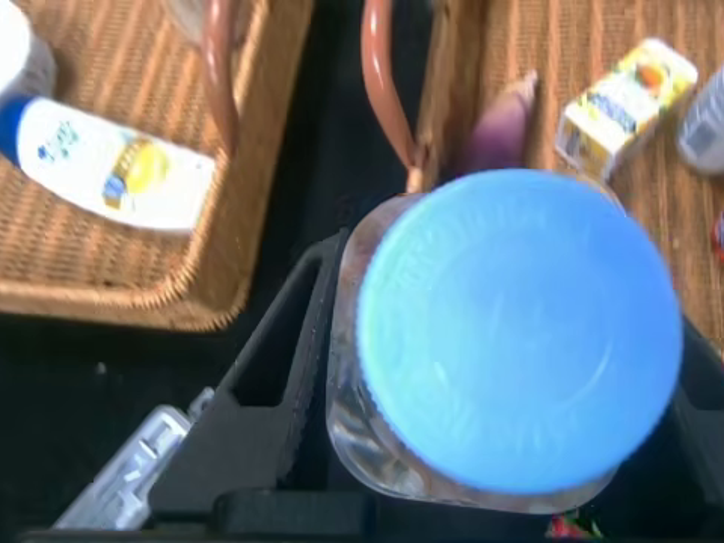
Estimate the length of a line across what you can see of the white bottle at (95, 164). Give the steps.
Physical size ≈ 5.9 cm
Edges: (81, 207), (111, 122)
Apparent size = √((111 − 81)² + (207 − 122)²) = 90 px
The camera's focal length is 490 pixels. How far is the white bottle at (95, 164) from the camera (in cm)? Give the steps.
Distance from the camera = focal length × physical size ÷ apparent size = 490 × 5.9 ÷ 90 = 32.1 cm
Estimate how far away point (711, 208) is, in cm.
31.7
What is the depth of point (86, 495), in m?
0.275
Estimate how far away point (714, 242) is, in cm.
29.6
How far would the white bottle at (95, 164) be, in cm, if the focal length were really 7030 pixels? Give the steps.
Distance from the camera = focal length × physical size ÷ apparent size = 7030 × 5.9 ÷ 90 = 460.9 cm
